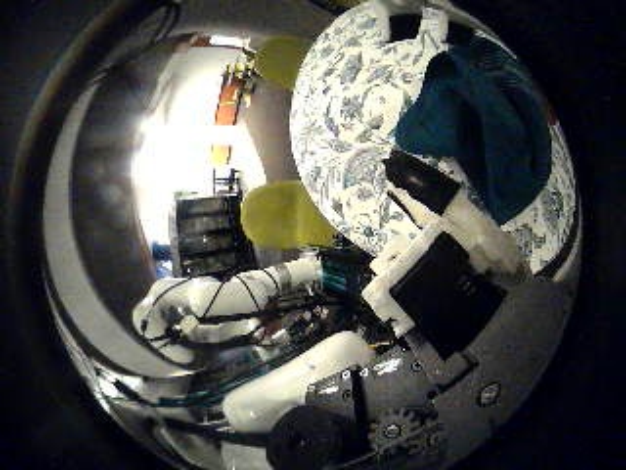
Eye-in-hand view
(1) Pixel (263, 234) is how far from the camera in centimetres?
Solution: 103.3
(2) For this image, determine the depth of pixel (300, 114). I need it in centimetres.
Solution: 44.1
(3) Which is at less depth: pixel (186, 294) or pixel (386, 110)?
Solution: pixel (386, 110)
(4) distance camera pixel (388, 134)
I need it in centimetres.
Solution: 24.5
